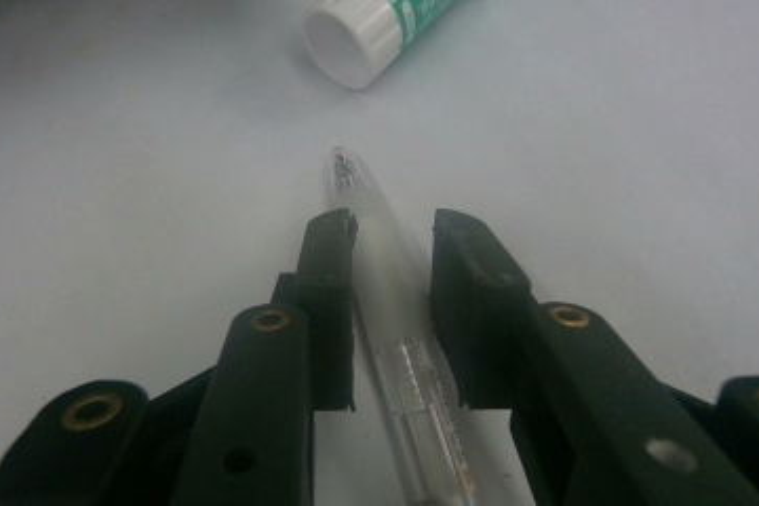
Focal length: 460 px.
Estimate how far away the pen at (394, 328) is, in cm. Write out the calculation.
True span ≈ 1.2 cm
Edge pixels: (366, 336), (425, 321)
Span in the image = sqrt((425 - 366)^2 + (336 - 321)^2) = 61 px
Distance = focal length * true span / span in the image = 460 * 1.2 / 61 = 9.0 cm
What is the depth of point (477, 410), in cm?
8.6
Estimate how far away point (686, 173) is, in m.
0.122
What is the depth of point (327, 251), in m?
0.083
